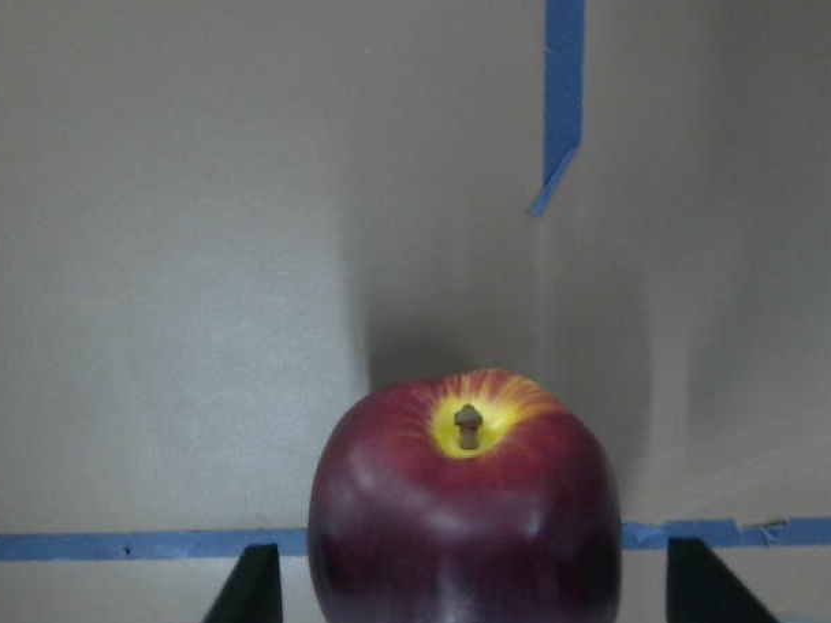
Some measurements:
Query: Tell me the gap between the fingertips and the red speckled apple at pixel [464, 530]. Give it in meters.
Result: Roughly 0.033 m
